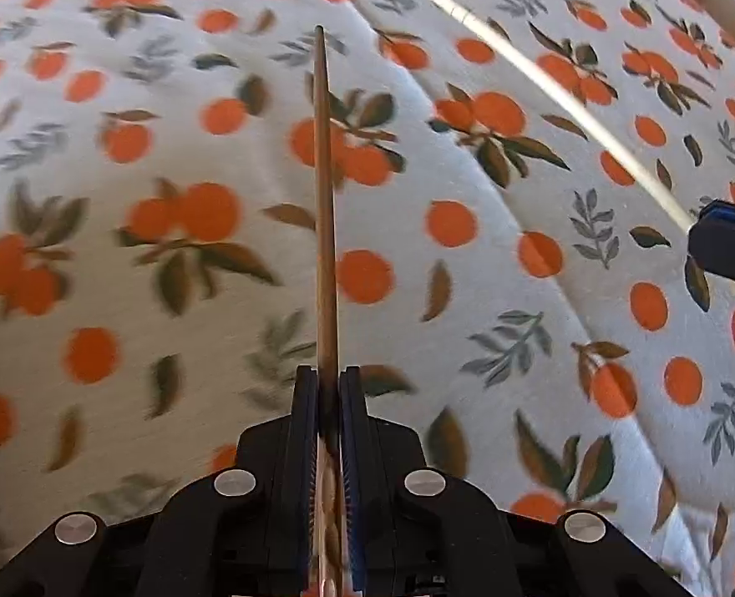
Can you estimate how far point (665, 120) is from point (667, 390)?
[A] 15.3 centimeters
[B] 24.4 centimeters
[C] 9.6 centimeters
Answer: [A] 15.3 centimeters
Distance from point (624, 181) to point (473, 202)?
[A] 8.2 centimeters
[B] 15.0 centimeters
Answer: [A] 8.2 centimeters
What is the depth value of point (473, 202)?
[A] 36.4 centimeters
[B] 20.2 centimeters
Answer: [B] 20.2 centimeters
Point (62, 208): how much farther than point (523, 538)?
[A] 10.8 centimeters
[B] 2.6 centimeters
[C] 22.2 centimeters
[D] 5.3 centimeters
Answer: [A] 10.8 centimeters
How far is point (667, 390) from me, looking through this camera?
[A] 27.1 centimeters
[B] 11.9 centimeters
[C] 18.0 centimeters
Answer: [C] 18.0 centimeters
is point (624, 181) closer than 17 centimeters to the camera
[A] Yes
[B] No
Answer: [B] No
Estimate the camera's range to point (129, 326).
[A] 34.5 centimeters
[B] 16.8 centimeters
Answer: [B] 16.8 centimeters
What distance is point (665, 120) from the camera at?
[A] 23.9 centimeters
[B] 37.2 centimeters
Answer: [A] 23.9 centimeters
